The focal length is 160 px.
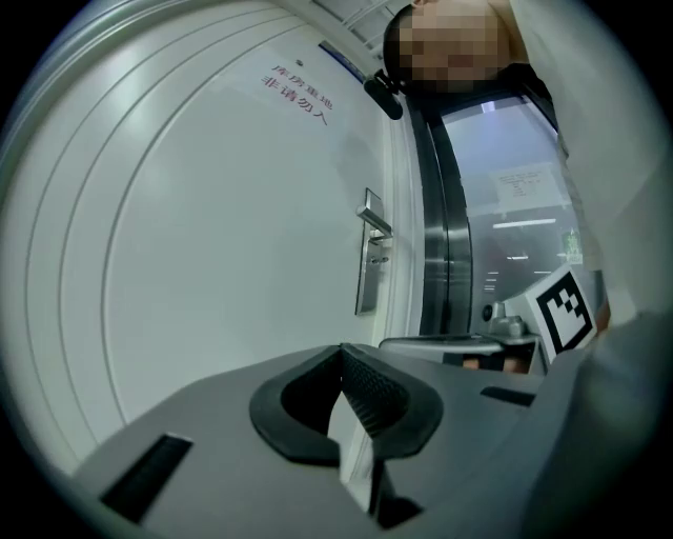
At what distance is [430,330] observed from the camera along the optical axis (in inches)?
22.32

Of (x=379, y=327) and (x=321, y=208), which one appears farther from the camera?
(x=379, y=327)

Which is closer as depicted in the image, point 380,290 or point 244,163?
point 244,163

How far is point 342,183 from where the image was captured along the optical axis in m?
0.341

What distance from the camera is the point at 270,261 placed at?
23.1cm

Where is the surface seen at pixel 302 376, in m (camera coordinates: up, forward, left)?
(-0.053, 0.068, 0.016)

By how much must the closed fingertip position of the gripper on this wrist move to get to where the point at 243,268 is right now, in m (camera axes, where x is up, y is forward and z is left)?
(0.051, 0.093, 0.137)

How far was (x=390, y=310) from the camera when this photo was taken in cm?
40.8

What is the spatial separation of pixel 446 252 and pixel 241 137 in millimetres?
817

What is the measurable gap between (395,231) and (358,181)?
17.6 centimetres

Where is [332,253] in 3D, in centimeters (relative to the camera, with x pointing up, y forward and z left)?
(2.9, 31.6, 0.6)

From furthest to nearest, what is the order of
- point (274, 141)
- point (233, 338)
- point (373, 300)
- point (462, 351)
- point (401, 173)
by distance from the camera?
point (401, 173)
point (373, 300)
point (274, 141)
point (233, 338)
point (462, 351)

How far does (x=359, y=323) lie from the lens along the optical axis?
1.190 ft

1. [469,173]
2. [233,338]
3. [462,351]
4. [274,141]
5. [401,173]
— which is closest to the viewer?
[462,351]

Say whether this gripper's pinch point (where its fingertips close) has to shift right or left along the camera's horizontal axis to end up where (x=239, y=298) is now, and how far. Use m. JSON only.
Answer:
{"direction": "left", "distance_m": 0.141}

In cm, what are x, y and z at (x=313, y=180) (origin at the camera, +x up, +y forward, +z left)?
(17.1, 28.7, 4.3)

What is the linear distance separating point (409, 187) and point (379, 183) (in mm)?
136

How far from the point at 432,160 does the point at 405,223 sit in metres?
0.651

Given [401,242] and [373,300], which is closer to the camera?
[373,300]

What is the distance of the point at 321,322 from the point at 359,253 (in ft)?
0.591

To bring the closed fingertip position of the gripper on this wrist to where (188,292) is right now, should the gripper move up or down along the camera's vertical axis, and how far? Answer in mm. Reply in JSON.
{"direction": "up", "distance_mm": 23}

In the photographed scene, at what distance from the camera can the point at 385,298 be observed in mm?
406

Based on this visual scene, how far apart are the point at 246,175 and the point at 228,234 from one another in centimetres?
9.6

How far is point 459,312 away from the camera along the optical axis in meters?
0.578

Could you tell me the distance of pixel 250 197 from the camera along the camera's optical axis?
20.9 centimetres

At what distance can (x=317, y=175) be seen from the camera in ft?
0.961

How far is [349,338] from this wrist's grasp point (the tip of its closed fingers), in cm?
25.5
